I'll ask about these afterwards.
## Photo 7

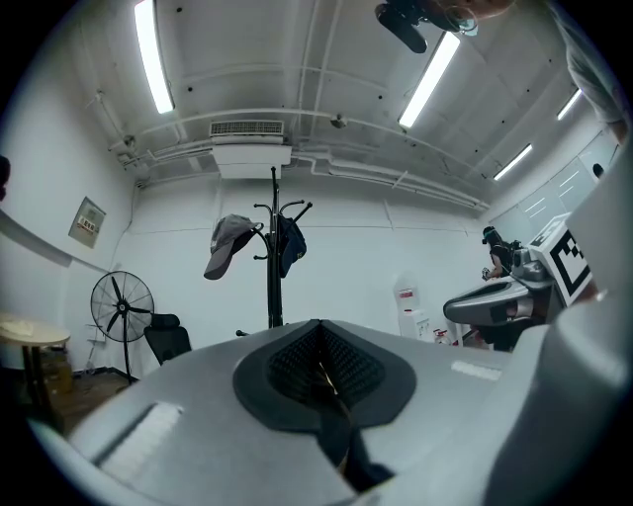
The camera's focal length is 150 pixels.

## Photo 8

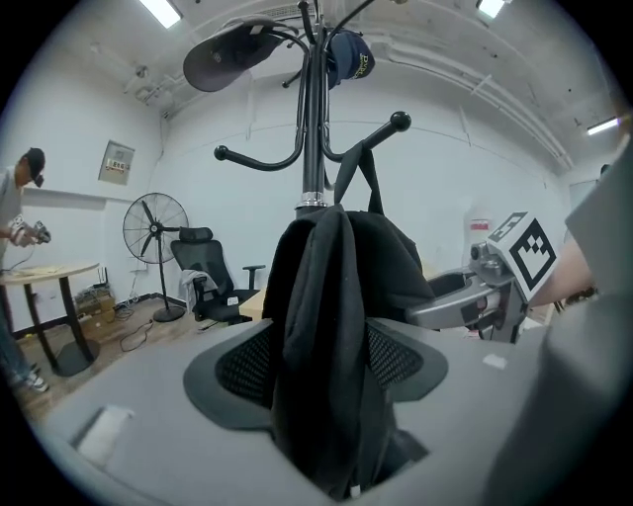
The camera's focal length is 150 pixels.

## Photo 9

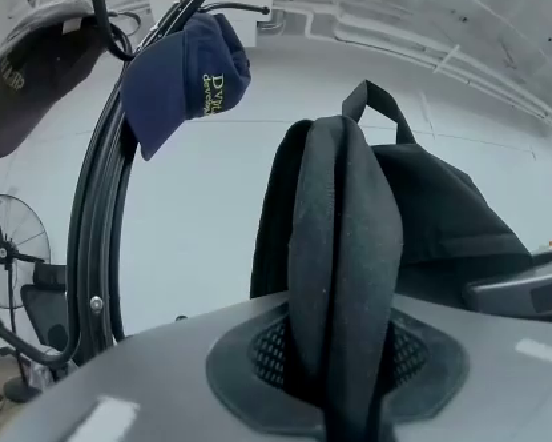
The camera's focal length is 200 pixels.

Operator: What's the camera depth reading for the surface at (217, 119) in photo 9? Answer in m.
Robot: 1.42 m
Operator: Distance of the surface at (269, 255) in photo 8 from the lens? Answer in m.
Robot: 1.33 m
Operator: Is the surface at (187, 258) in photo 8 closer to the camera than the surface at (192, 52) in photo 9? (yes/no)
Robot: No
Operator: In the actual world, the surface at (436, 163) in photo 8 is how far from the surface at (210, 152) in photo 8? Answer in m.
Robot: 2.46 m
